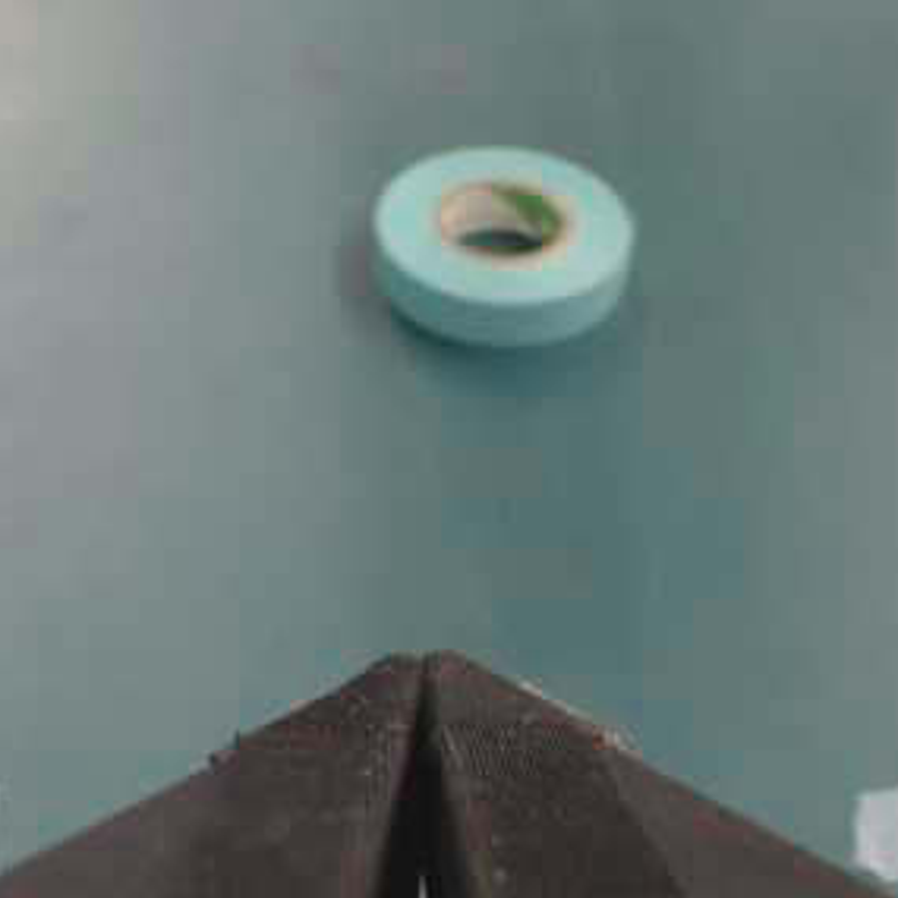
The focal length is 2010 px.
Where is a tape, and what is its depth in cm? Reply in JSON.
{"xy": [505, 247], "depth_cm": 42.6}
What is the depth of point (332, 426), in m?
0.386
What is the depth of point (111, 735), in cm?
33.4
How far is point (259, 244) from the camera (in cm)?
42.1
